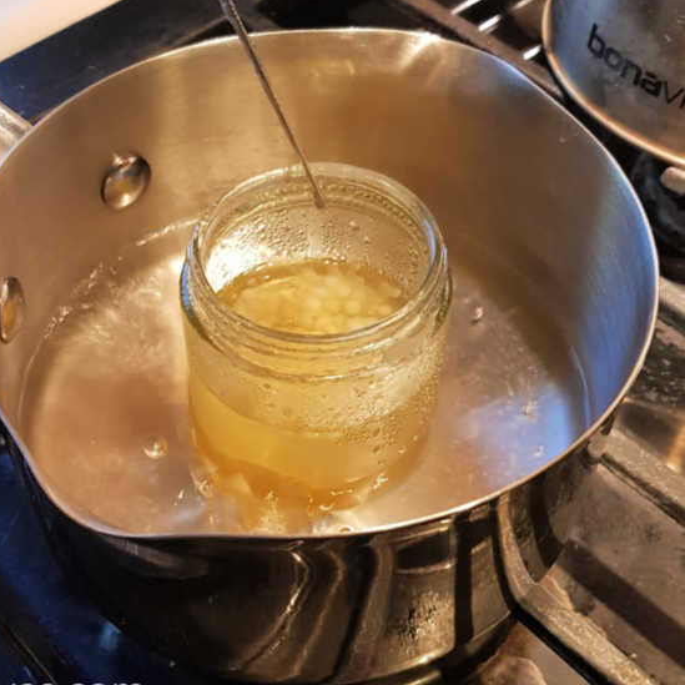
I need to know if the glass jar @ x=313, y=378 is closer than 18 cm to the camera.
no

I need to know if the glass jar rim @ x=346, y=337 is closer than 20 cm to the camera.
no

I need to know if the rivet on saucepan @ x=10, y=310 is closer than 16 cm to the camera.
no

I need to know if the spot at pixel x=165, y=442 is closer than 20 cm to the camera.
no

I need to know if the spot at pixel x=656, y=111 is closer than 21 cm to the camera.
no

